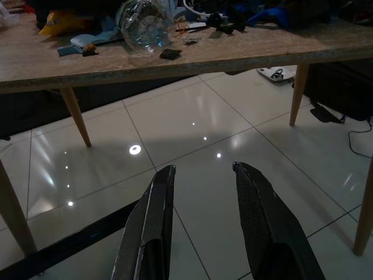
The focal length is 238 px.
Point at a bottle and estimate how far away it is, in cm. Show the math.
Location: (144, 23)
Edge pixels: (118, 27), (171, 27)
Size in pixels = 171 − 118 = 53 px
Actual size ≈ 7.7 cm
Depth = focal length × actual size ÷ size in pixels = 238 × 7.7 ÷ 53 = 34.6 cm
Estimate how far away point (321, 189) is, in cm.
93.6
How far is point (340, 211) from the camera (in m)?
0.87
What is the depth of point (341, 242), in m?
0.79
